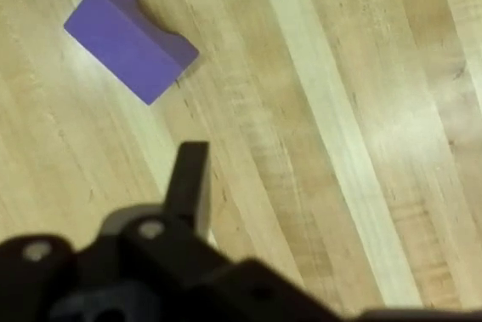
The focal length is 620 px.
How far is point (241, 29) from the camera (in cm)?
41.8
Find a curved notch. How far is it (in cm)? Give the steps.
Pixel: (127, 39)
Endpoints: (104, 66), (149, 17)
Size in the image = sqrt((149 - 104)**2 + (66 - 17)**2) = 67 px
True size ~ 4.2 cm
Distance from the camera = focal length * true size / size in the image = 620 * 4.2 / 67 = 38.9 cm
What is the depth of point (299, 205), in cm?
45.3
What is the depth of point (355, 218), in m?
0.448
